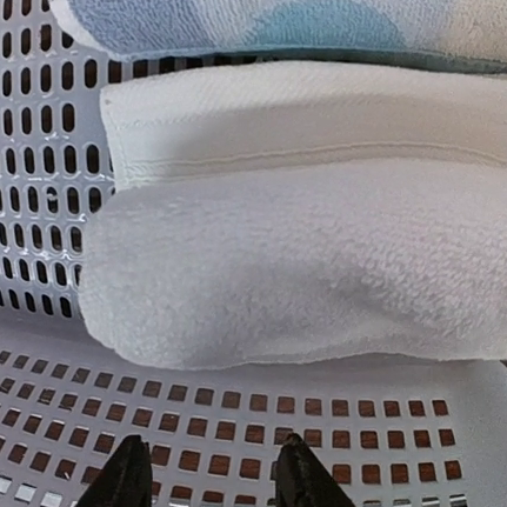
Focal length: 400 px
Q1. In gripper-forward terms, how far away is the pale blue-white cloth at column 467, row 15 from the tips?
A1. Roughly 2.2 centimetres.

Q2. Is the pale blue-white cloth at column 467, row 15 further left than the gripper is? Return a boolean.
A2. false

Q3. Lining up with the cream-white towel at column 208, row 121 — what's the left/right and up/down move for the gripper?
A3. About 0.1 centimetres to the left and 7.3 centimetres up.

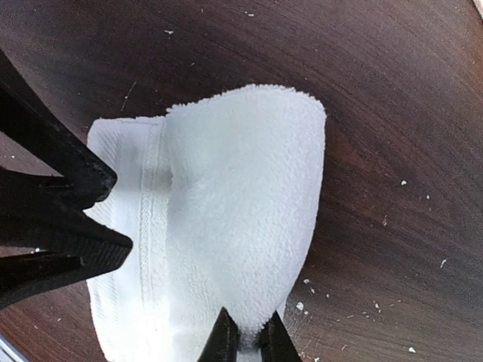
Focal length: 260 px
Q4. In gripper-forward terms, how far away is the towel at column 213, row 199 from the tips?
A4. Roughly 1.9 centimetres.

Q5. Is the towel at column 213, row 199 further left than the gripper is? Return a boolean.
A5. true

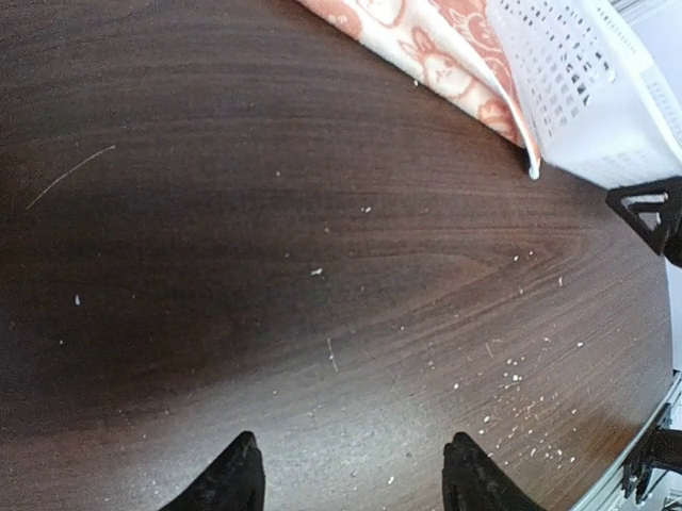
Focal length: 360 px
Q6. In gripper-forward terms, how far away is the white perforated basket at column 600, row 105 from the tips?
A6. Roughly 17.0 centimetres.

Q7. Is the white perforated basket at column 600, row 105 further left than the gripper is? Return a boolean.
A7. false

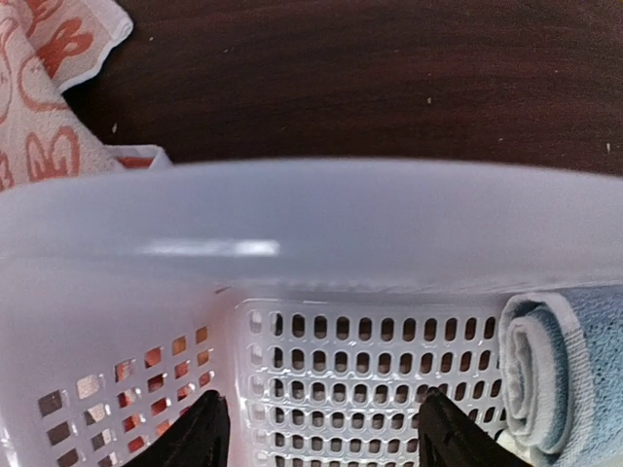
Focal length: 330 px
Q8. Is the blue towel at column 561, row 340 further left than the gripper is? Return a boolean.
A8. false

